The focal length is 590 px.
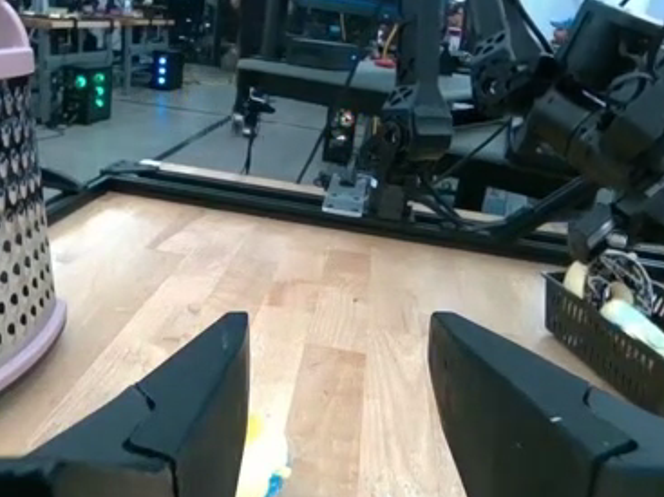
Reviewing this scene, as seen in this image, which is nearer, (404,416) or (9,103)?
(9,103)

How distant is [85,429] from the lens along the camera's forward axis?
0.205 ft

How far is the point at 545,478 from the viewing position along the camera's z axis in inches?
2.81

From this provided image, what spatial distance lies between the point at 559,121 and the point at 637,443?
0.513 m

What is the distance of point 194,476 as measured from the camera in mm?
66

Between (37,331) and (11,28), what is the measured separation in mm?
191

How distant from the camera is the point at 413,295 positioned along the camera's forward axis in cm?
58.0

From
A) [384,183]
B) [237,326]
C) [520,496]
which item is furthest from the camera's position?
[384,183]

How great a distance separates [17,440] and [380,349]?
27.0 cm

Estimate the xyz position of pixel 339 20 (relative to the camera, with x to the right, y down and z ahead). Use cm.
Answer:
(1.3, -46.4, 118.1)

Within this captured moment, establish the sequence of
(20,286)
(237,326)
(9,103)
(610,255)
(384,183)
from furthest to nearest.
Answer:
(384,183), (610,255), (20,286), (9,103), (237,326)

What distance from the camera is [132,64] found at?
5092mm

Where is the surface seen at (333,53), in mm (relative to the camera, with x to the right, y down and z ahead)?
(2, -392, 1167)

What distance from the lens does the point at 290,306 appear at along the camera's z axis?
0.521m

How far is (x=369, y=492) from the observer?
331mm

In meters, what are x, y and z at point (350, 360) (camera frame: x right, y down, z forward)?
(0.013, 0.085, 0.454)

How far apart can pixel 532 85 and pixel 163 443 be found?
560 mm

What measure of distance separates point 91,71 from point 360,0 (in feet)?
12.360

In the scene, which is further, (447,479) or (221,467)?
(447,479)

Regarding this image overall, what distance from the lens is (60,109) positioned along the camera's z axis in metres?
4.275

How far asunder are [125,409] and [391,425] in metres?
0.342

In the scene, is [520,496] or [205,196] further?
[205,196]

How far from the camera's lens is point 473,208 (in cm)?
101.8
